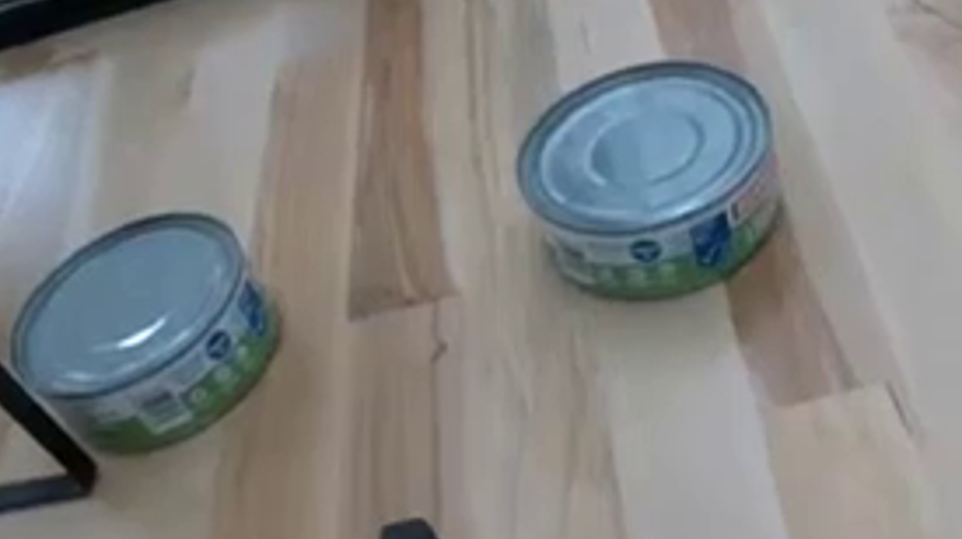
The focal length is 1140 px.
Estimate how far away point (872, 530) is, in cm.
30.0
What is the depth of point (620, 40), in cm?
47.6
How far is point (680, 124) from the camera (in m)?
0.38
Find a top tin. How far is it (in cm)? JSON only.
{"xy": [648, 145], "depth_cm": 37.5}
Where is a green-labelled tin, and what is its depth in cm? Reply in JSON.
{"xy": [145, 327], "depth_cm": 37.8}
